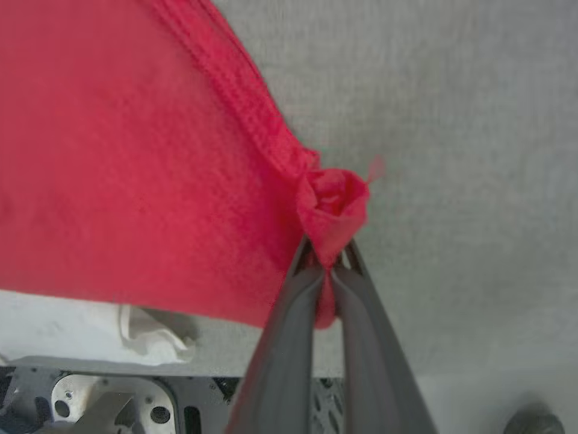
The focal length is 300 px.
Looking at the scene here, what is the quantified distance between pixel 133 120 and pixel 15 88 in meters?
0.058

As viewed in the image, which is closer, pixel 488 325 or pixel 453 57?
pixel 453 57

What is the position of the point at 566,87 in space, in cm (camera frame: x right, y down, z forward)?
(13.6, -6.4, 12.5)

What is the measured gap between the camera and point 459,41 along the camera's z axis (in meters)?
0.125

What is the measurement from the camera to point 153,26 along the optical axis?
128mm

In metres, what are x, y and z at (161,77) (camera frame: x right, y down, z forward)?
(-0.056, -0.062, 0.134)

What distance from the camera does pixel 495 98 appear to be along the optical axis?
0.128m

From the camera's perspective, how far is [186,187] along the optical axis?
143 mm

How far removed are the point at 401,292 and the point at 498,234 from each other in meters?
0.058

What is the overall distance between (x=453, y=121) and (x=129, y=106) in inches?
5.88

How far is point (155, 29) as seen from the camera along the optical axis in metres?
0.129

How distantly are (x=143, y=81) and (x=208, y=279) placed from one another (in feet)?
0.307

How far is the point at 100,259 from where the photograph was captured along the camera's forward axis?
141 mm

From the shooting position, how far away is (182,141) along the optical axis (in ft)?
0.458

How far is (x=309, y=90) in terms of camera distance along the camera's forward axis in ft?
0.433

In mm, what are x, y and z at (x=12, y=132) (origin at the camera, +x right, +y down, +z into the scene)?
(-130, -40, 147)

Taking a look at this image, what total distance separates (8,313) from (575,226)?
0.315 meters

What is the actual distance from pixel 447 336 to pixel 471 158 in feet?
0.318

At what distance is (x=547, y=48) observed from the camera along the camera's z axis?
123mm

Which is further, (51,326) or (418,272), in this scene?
(51,326)
